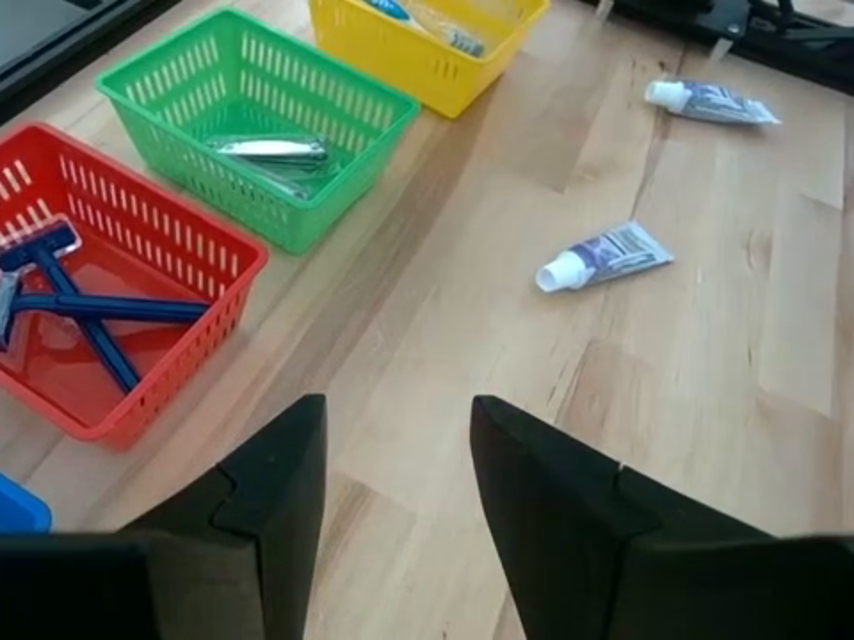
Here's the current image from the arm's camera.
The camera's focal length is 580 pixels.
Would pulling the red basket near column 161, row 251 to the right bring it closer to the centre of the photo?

yes

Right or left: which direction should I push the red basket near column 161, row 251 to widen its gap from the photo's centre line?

left

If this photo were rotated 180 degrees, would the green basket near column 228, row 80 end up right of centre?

yes

